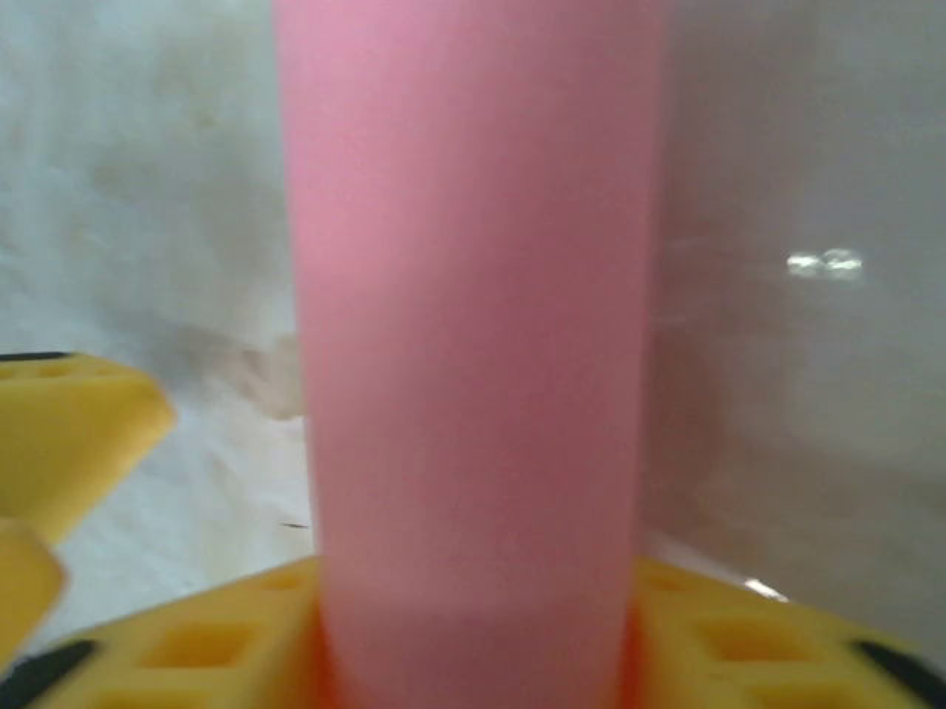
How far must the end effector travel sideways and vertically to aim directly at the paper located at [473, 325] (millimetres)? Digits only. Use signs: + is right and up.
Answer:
-1, 50
